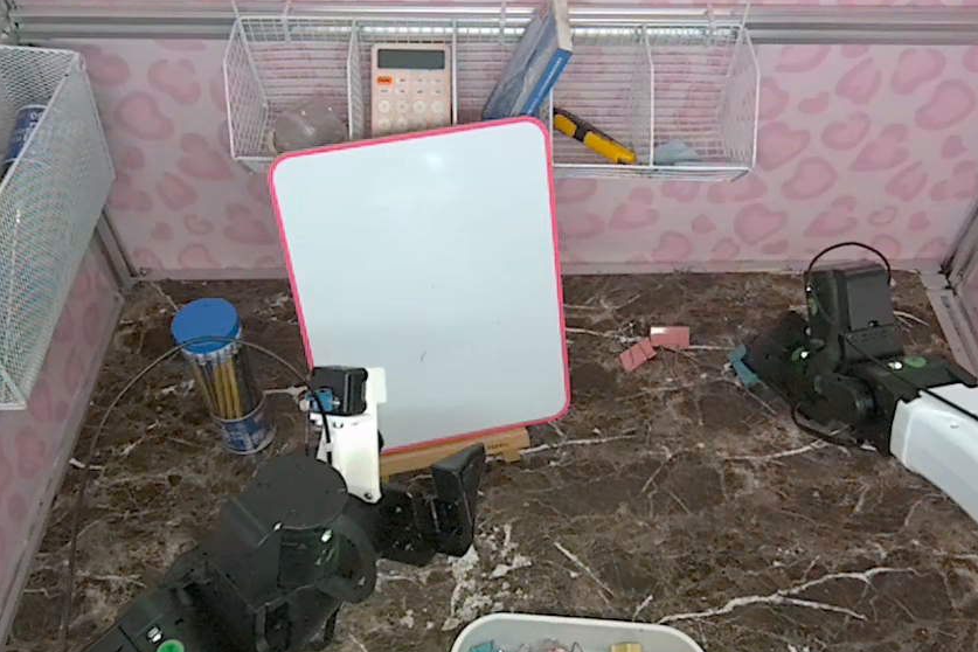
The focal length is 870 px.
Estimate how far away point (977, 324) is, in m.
1.231
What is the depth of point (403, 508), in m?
0.589
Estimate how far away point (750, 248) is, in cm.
125.4
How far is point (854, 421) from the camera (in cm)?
66.1
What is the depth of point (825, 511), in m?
0.993
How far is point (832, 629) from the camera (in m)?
0.904
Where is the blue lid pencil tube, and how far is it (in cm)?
(207, 331), 90.6 cm
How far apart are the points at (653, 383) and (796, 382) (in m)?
0.326
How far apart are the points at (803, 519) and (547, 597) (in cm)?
30.6
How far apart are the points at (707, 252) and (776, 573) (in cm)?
49.3
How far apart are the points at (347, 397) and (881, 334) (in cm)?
42.7
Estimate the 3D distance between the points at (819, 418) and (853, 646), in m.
0.253
